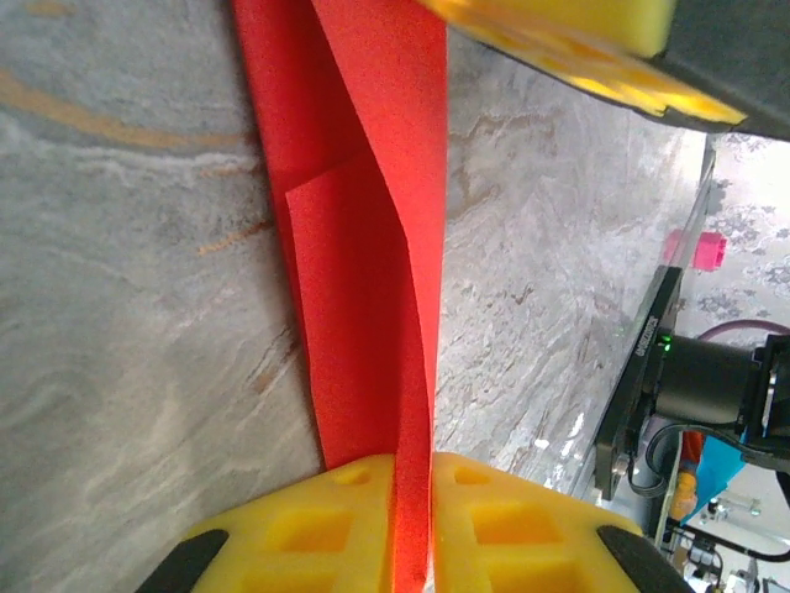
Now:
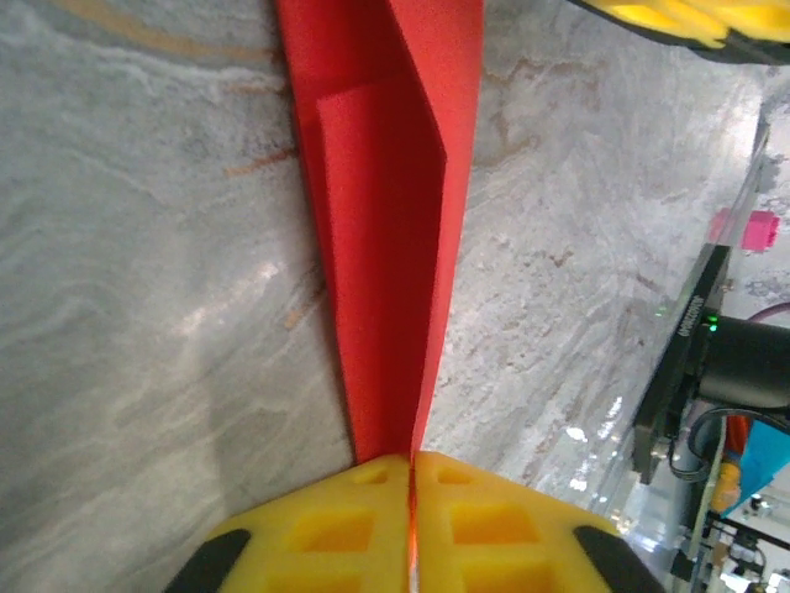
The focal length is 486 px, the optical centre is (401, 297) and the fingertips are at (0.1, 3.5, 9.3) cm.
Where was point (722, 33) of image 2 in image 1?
[661, 107]
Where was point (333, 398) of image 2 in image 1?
[305, 451]
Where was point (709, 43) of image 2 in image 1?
[650, 111]
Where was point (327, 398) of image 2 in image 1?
[299, 452]
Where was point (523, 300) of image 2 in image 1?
[487, 339]
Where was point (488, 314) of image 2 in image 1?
[452, 356]
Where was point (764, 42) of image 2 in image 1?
[695, 117]
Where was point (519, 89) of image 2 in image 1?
[479, 144]
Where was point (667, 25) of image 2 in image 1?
[612, 94]
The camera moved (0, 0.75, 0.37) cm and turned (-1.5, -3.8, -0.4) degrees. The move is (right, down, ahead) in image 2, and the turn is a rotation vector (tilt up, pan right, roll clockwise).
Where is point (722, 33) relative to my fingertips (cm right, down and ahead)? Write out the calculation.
Same point in image 1: (661, 107)
Lens distortion: small
Without the rotation = (661, 107) rotated by (1.5, 3.8, 0.4) degrees = (709, 86)
Disparity in y = 86 − 33 = 53 px
Pixels from centre = 86 − 297 = -211 px
Depth = (focal length × move down − pixels from centre × move ahead) ÷ disparity = (486 × 0.75 − (-211) × 0.37) ÷ 53 = (364.5 − (-78.07)) ÷ 53 = 442.57 ÷ 53 = 8.4 cm
Right of the camera = (x − centre x) × depth ÷ focal length = (722 − 401) × 8.4 ÷ 486 = 5.5 cm
Down from the camera = (y − centre y) × depth ÷ focal length = (33 − 297) × 8.4 ÷ 486 = -4.6 cm
From the fingertips = (right, down, depth) − fingertips = (5.5, -4.6, 8.4) − (0.1, 3.5, 9.3) = (5.4, -8.1, -0.9) cm
Would the fingertips close on that exact spot? no
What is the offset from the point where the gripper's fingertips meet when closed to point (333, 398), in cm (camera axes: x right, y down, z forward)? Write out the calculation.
Same point in image 1: (305, 451)
Lens distortion: small
Without the rotation = (305, 451) rotated by (1.5, 3.8, 0.4) degrees = (338, 435)
Disparity in y = 435 − 398 = 37 px
Pixels from centre = 435 − 297 = 138 px
Depth = (focal length × move down − pixels from centre × move ahead) ÷ disparity = (486 × 0.75 − 138 × 0.37) ÷ 37 = (364.5 − 51.06) ÷ 37 = 313.44 ÷ 37 = 8.5 cm
Right of the camera = (x − centre x) × depth ÷ focal length = (333 − 401) × 8.5 ÷ 486 = -1.2 cm
Down from the camera = (y − centre y) × depth ÷ focal length = (398 − 297) × 8.5 ÷ 486 = 1.8 cm
From the fingertips = (right, down, depth) − fingertips = (-1.2, 1.8, 8.5) − (0.1, 3.5, 9.3) = (-1.3, -1.7, -0.8) cm
Would the fingertips close on that exact spot? no
